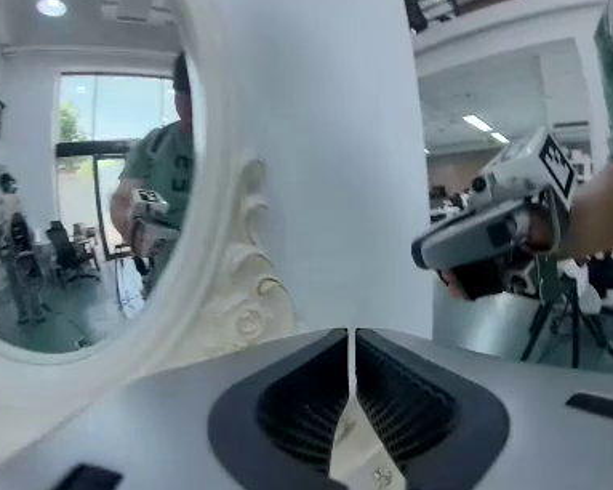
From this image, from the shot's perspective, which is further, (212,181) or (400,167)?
(400,167)

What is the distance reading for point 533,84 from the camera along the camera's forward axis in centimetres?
197.9

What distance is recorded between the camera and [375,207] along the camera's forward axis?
0.56 metres

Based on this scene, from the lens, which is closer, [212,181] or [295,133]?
[212,181]

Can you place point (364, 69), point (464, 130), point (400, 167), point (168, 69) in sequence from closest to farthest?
point (168, 69), point (364, 69), point (400, 167), point (464, 130)

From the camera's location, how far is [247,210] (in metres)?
0.33

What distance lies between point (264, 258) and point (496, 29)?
3.29m

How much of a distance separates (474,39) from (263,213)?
3192 millimetres

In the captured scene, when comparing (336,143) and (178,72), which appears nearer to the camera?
(178,72)

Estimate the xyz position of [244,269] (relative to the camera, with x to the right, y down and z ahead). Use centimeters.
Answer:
(-8.7, 3.5, 34.4)

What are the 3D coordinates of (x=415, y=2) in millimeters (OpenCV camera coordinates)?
(1322, -3306, 2080)

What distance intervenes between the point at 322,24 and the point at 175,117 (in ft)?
1.22

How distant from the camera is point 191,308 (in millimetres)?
299

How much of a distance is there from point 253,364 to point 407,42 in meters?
0.96

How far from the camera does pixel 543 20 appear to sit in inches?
40.74

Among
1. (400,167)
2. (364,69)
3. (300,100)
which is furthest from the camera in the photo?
(400,167)

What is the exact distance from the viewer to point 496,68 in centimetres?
187.5

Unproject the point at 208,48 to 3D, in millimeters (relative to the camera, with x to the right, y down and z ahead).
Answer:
(-142, -248, 256)

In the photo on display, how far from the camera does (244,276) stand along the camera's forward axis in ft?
1.14

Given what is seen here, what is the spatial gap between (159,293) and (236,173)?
17.7 cm

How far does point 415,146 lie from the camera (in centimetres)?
66.5

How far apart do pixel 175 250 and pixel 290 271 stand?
7.63 inches

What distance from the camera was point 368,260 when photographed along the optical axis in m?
0.56
